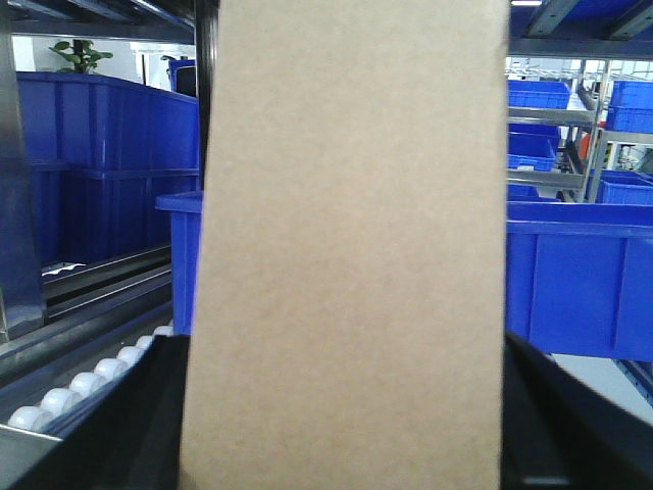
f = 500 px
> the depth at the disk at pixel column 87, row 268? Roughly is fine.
Not in the image
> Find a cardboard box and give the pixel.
column 346, row 235
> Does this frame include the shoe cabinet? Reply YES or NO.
NO
